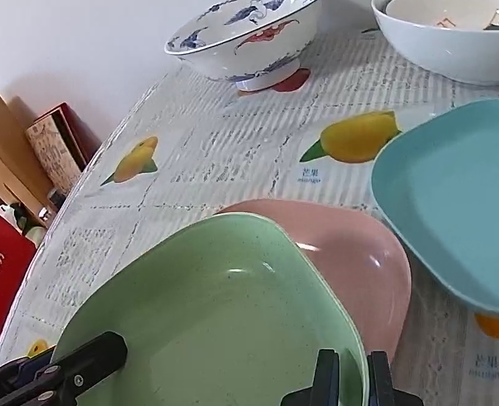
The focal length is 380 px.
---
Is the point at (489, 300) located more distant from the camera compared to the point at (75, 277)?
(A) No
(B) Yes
A

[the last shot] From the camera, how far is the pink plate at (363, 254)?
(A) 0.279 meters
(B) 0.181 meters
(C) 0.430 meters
B

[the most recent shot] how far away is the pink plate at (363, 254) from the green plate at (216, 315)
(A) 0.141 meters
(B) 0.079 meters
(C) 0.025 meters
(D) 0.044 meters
B

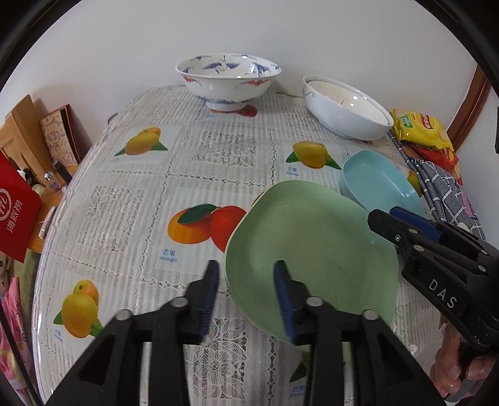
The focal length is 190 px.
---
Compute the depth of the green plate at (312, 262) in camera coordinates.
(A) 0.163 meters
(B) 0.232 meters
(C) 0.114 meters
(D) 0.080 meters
A

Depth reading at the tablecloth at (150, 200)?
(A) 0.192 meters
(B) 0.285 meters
A

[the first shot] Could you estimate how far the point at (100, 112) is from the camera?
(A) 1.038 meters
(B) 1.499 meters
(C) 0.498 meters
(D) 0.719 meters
D

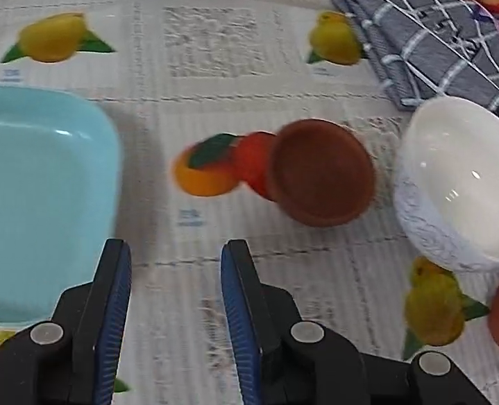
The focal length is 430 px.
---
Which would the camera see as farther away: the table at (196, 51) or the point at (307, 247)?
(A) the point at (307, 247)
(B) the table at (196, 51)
B

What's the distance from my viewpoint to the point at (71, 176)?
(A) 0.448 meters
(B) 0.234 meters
B

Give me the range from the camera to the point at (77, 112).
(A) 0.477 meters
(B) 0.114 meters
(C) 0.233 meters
C

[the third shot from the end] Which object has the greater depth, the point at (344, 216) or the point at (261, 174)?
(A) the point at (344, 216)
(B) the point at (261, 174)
B

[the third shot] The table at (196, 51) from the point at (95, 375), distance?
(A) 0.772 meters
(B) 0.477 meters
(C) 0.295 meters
C

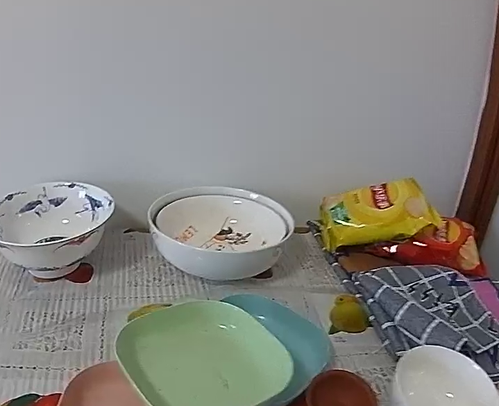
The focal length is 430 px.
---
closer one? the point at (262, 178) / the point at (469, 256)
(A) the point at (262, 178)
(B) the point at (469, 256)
B

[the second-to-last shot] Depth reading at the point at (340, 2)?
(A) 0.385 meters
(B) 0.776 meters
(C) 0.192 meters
A

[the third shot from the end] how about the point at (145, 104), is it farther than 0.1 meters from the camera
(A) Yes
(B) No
A

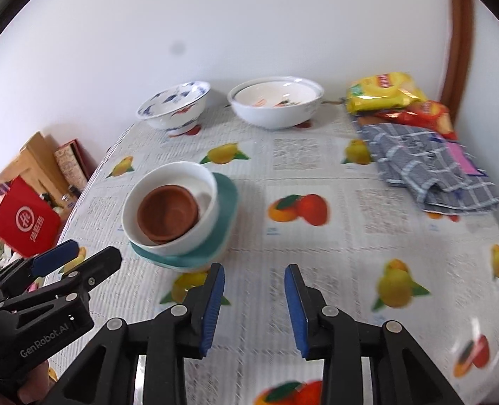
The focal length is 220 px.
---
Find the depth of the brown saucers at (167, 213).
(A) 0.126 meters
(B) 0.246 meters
B

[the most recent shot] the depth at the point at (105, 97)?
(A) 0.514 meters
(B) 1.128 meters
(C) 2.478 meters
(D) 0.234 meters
A

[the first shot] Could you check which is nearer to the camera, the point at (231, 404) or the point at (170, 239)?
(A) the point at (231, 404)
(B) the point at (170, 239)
A

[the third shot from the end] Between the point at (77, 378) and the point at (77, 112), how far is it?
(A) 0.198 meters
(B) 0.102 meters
A

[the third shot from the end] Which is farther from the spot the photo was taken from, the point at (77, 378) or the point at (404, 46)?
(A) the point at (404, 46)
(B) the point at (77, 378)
A

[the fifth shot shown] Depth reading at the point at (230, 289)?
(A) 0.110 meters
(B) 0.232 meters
B

